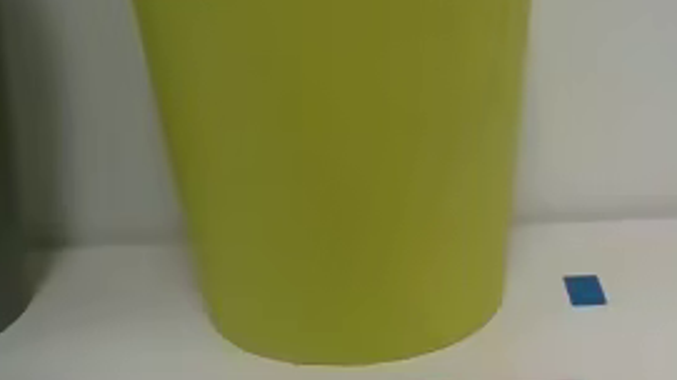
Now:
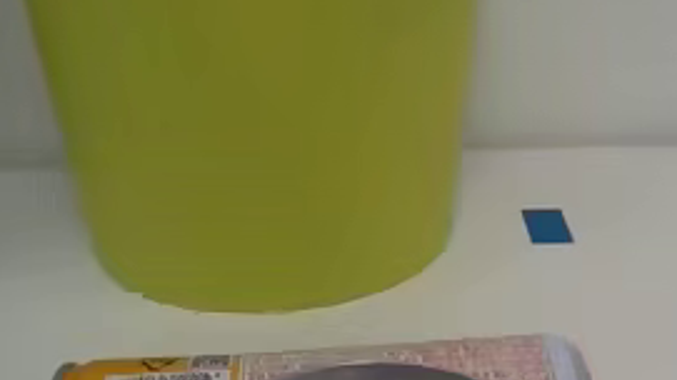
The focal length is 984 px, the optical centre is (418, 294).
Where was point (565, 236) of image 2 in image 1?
[600, 298]
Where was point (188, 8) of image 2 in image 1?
[294, 128]
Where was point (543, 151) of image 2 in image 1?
[583, 223]
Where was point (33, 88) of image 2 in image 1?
[151, 177]
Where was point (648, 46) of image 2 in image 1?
[673, 132]
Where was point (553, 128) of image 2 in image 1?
[592, 203]
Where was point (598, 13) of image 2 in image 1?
[628, 105]
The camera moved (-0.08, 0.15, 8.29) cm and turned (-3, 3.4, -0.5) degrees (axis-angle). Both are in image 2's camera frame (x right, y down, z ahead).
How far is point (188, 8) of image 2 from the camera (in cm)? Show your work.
In image 1: (294, 128)
Lens distortion: small
With the camera's turn undone = (294, 128) rotated by (3, -3.4, 0.5) degrees = (234, 71)
Disparity in y = 71 - 8 = 63 px
Pixels from centre = 71 - 294 = -223 px
Depth = (focal length · move down - pixels from centre · move ahead) / disparity = (984 · 0.15 - (-223) · 8.29) / 63 = (147.6 - (-1848.67)) / 63 = 1996.27 / 63 = 31.7 cm
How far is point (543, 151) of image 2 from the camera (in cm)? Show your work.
In image 1: (583, 223)
Lens distortion: small
With the camera's turn undone = (583, 223) rotated by (3, -3.4, 0.5) degrees = (525, 173)
Disparity in y = 173 - 151 = 22 px
Pixels from centre = 173 - 294 = -121 px
Depth = (focal length · move down - pixels from centre · move ahead) / disparity = (984 · 0.15 - (-121) · 8.29) / 22 = (147.6 - (-1003.09)) / 22 = 1150.69 / 22 = 52.3 cm
